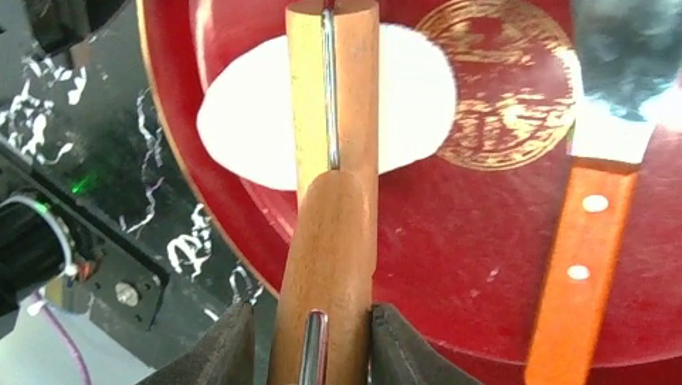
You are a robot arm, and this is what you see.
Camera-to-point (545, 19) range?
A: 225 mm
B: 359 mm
A

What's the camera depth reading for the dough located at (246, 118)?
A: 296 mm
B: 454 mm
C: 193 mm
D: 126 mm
A

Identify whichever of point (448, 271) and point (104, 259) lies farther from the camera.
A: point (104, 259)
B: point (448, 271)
A

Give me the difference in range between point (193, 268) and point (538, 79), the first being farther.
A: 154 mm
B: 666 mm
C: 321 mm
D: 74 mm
A

